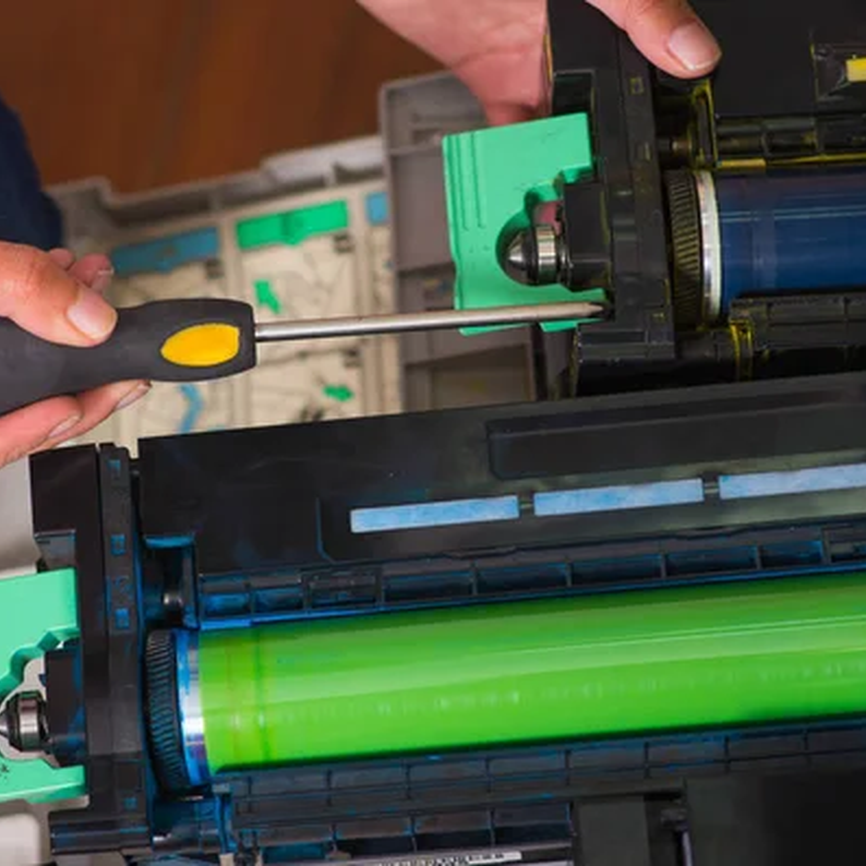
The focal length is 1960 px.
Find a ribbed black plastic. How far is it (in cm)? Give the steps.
Location: (164, 712)
Opposite edges: (158, 631), (171, 790)
Span in pixels = √((171 − 158)² + (790 − 631)²) = 160 px
Real span ≈ 4.3 cm
Distance from the camera = focal length × real span / span in pixels = 1960 × 4.3 / 160 = 52.7 cm
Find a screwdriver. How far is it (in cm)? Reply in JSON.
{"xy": [138, 345], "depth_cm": 52.7}
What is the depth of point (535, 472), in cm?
52.5
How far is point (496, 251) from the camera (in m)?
0.575
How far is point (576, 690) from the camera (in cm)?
51.3
